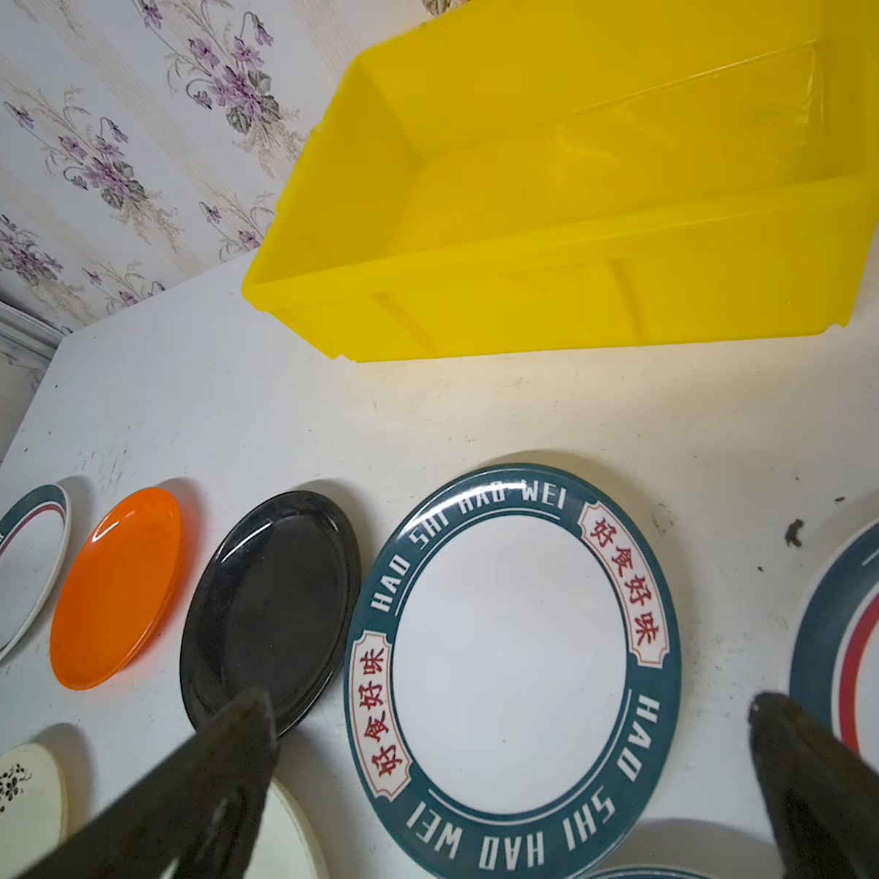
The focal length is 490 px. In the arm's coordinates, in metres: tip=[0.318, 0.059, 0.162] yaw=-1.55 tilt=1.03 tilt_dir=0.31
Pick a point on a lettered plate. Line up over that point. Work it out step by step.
Lettered plate: pixel (514, 666)
Spot straight below the gripper: (645, 719)
Error right in the picture ≈ -0.064 m
Error up in the picture ≈ 0.022 m
Picture right, in the arm's axes = (cos(yaw), sin(yaw)) = (cos(-1.55), sin(-1.55)) = (0.021, -1.000)
Picture up, in the arm's axes = (-sin(yaw), cos(yaw)) = (1.000, 0.021)
Move = error right × picture right + error up × picture up = -0.064 × (0.021, -1.000) + 0.022 × (1.000, 0.021) = (0.021, 0.064) m
Target = tip + move = (0.318, 0.059) + (0.021, 0.064) = (0.339, 0.123) m
Distance to move = √(0.021² + 0.064²) = 0.067 m
Lined up before moving (within 0.02 m)? 0.067 ≥ 0.02, so no
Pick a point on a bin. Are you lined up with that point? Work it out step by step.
Bin: pixel (573, 172)
Spot straight below the gripper: (645, 719)
Error right in the picture ≈ -0.007 m
Error up in the picture ≈ 0.346 m
Picture right, in the arm's axes = (cos(yaw), sin(yaw)) = (cos(-1.55), sin(-1.55)) = (0.021, -1.000)
Picture up, in the arm's axes = (-sin(yaw), cos(yaw)) = (1.000, 0.021)
Move = error right × picture right + error up × picture up = -0.007 × (0.021, -1.000) + 0.346 × (1.000, 0.021) = (0.346, 0.014) m
Target = tip + move = (0.318, 0.059) + (0.346, 0.014) = (0.664, 0.073) m
Distance to move = √(0.346² + 0.014²) = 0.346 m
Lined up (within 0.02 m)? 0.346 ≥ 0.02, so no
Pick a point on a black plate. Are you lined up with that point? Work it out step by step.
Black plate: pixel (280, 581)
Spot straight below the gripper: (645, 719)
Error right in the picture ≈ -0.238 m
Error up in the picture ≈ 0.081 m
Picture right, in the arm's axes = (cos(yaw), sin(yaw)) = (cos(-1.55), sin(-1.55)) = (0.021, -1.000)
Picture up, in the arm's axes = (-sin(yaw), cos(yaw)) = (1.000, 0.021)
Move = error right × picture right + error up × picture up = -0.238 × (0.021, -1.000) + 0.081 × (1.000, 0.021) = (0.076, 0.240) m
Target = tip + move = (0.318, 0.059) + (0.076, 0.240) = (0.394, 0.299) m
Distance to move = √(0.076² + 0.240²) = 0.252 m
Lined up (within 0.02 m)? 0.252 ≥ 0.02, so no
